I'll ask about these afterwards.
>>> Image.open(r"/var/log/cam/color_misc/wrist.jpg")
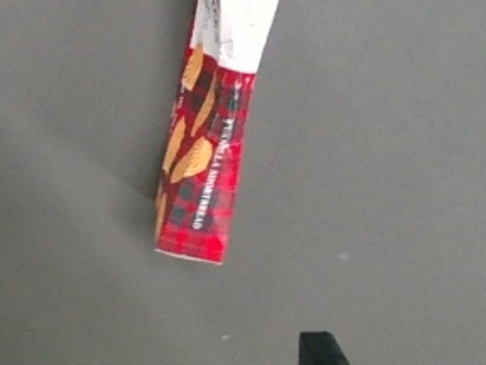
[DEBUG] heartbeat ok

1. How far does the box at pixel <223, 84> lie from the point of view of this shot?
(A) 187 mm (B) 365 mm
B
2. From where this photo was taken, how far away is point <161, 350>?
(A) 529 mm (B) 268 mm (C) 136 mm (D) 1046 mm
A
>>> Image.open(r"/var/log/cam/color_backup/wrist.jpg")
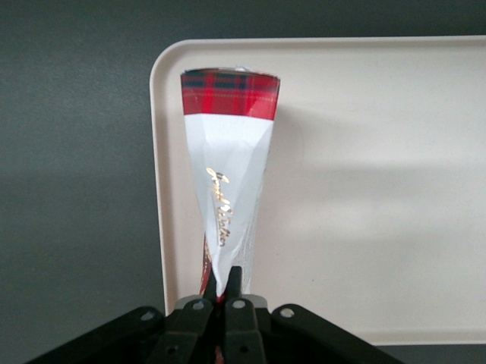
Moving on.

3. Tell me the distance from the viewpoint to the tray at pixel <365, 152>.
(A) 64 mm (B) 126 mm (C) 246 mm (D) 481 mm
C
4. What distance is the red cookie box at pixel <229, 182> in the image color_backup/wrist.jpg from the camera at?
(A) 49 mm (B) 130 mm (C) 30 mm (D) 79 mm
B
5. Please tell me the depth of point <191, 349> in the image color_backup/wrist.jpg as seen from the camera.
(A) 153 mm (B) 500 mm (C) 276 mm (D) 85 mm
D
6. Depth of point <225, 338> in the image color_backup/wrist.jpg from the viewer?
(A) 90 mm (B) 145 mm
A
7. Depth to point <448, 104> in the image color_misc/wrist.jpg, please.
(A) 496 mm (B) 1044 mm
A
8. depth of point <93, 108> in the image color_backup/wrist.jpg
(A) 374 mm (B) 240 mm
B
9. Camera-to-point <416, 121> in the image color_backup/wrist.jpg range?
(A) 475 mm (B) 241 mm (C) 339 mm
B
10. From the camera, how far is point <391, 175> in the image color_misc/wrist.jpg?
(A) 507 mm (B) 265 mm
A
